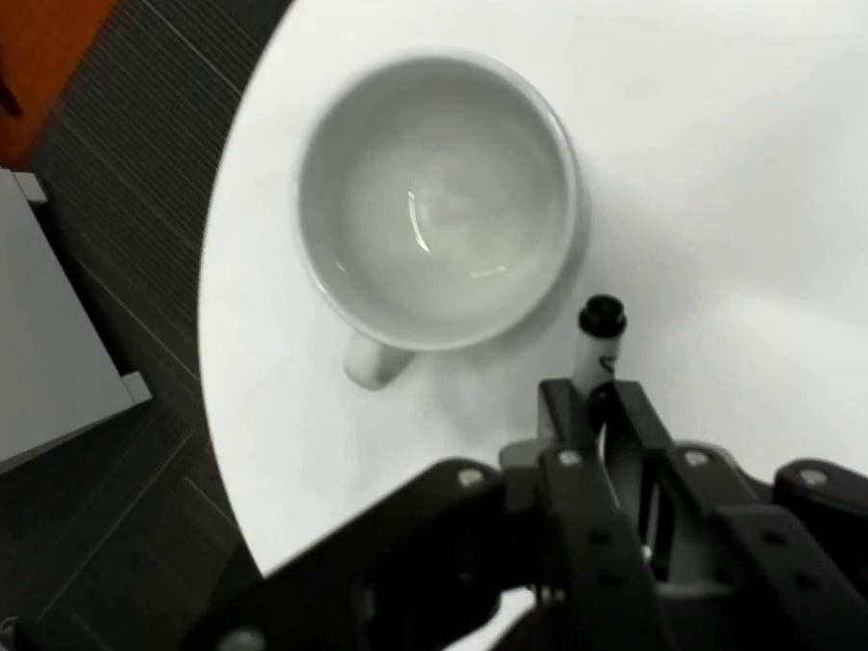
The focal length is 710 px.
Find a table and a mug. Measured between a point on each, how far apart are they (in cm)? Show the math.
Table: pixel (803, 271), depth ~ 32.9 cm
Mug: pixel (440, 204), depth ~ 34.9 cm
Offset across the image ~ 17.3 cm
Depth offset = 34.9 - 32.9 = 2.0 cm
Total distance = sqrt(offset across the image**2 + depth offset**2) = sqrt(17.3**2 + 2.0**2) = 17.4 cm
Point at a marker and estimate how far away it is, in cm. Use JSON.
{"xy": [601, 353], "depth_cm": 15.9}
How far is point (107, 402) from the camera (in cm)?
119.3
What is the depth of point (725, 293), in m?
0.339
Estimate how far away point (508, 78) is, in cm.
25.9
